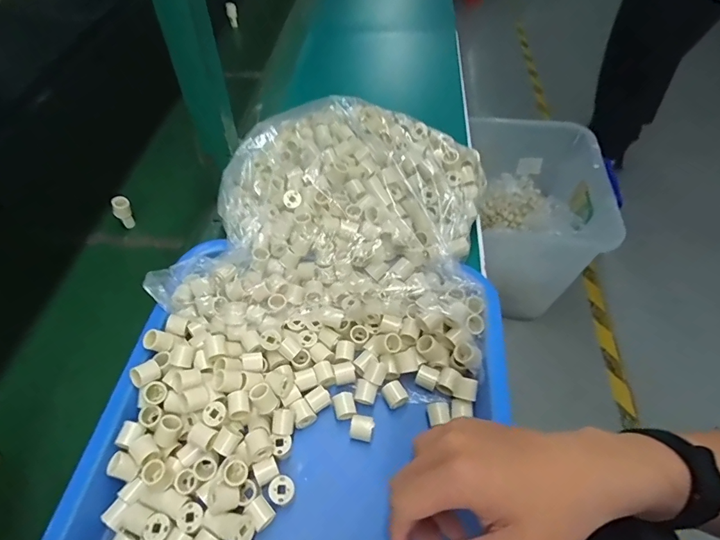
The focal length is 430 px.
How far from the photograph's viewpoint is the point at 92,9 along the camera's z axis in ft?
4.180

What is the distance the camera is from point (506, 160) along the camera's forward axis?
56.63 inches

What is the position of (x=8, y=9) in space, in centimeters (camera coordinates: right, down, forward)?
(-107.6, -79.8, 122.7)

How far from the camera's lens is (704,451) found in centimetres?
29.1

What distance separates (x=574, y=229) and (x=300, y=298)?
1.013m

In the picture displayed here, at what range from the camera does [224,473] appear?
1.075ft

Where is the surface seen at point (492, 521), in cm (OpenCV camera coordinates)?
(7.6, 14.6, 25.2)

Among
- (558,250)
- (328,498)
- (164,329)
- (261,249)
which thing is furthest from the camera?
(558,250)

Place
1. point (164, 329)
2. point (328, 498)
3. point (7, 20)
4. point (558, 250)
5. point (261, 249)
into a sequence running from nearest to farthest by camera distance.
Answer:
point (328, 498)
point (164, 329)
point (261, 249)
point (558, 250)
point (7, 20)

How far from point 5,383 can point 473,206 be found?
532mm

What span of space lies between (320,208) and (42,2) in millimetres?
1422

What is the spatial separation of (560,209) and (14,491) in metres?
1.247

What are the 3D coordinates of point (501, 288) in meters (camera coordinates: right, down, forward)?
(0.392, 0.052, 1.222)

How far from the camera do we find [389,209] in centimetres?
46.2

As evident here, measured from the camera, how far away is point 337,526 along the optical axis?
33.9 centimetres

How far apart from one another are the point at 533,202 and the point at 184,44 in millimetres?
1236

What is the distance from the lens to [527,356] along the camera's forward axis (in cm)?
202.4

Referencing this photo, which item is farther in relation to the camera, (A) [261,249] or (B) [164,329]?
(A) [261,249]

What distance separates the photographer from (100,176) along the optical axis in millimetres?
725

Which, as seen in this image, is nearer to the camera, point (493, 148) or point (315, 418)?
point (315, 418)

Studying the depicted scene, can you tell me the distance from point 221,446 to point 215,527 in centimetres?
5.7

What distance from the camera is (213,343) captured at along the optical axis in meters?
0.382

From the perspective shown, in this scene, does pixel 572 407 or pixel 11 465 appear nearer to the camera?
pixel 11 465
